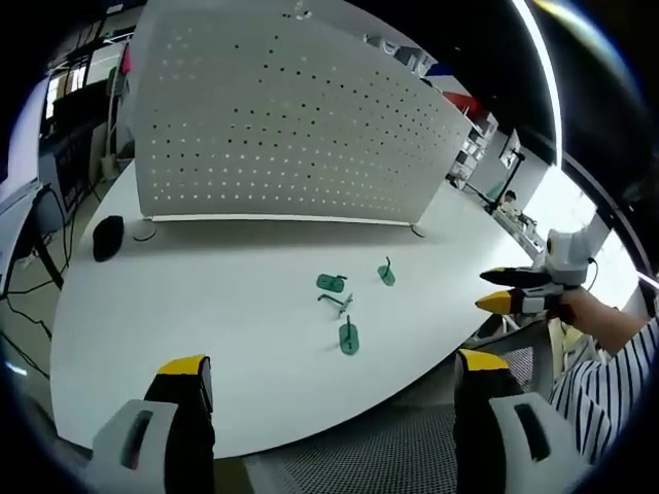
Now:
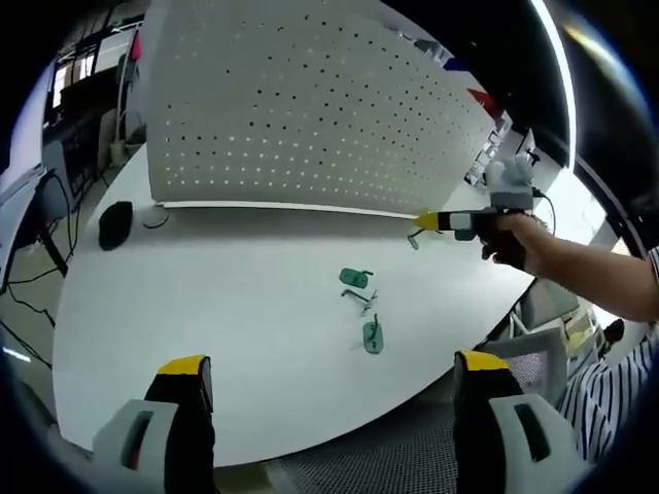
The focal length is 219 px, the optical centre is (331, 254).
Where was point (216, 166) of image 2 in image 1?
[200, 181]
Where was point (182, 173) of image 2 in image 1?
[168, 188]
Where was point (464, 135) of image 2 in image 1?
[443, 142]
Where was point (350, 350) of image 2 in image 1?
[327, 351]
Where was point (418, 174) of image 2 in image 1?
[397, 182]
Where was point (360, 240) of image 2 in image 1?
[340, 248]
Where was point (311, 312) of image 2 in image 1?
[291, 317]
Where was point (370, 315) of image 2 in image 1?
[344, 317]
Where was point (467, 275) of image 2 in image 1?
[446, 278]
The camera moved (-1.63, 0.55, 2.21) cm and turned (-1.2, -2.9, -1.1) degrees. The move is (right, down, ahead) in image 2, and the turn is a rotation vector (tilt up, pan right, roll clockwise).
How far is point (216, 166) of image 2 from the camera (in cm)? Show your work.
Match in image 1: (200, 181)
Lens distortion: too large to triangulate
Depth ~ 29.0 cm
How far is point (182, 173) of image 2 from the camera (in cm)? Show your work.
Match in image 1: (168, 188)
Lens distortion: too large to triangulate
Depth ~ 27.1 cm
